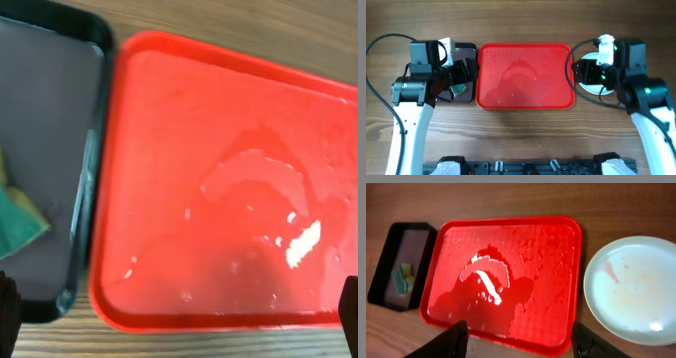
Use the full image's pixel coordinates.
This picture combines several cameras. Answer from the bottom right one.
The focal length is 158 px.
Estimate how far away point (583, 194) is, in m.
0.369
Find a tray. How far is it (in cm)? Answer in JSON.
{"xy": [511, 275], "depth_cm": 37.9}
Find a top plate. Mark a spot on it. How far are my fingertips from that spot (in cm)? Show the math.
Where the fingertips would meet: at (519, 327), depth: about 9.5 cm
Top plate: at (635, 290), depth: about 28.6 cm
Ahead = object depth - fingertip depth = 28.6 - 9.5 = 19.1 cm
Right of the fingertips: about 21.3 cm
Down from the fingertips: about 0.2 cm
Distance = sqrt(ahead^2 + right^2 + down^2) = sqrt(19.1^2 + 21.3^2 + 0.2^2) = 28.6 cm
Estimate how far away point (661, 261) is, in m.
0.279
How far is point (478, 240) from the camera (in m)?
0.432
